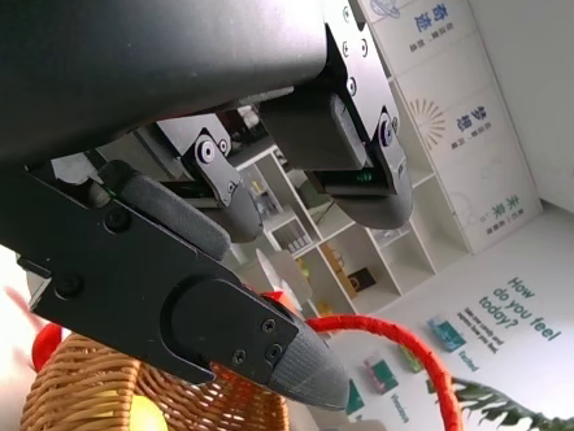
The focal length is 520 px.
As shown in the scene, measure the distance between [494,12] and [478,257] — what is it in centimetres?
180.6

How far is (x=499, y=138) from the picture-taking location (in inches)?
150.16

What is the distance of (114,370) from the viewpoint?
0.868ft

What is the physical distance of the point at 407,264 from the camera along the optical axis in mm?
4216

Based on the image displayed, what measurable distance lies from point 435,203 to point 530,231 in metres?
0.76

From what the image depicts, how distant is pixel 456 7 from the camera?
11.431 feet

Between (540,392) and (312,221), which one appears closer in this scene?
(540,392)

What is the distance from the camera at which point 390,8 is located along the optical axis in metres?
3.45

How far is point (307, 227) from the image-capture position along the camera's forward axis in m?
3.98

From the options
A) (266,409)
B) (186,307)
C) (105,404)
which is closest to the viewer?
(186,307)

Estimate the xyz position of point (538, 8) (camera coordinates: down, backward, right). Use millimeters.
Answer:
(-1208, -2868, 1460)

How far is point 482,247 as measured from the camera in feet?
13.34

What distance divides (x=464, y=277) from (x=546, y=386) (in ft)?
3.75

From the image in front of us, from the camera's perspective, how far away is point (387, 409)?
10.873 feet

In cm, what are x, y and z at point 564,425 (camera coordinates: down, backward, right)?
(79.3, -187.0, 104.5)

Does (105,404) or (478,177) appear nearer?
(105,404)

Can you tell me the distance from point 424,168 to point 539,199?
38.95 inches

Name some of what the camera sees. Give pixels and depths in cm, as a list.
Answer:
- basket [69,417]: 25.5 cm
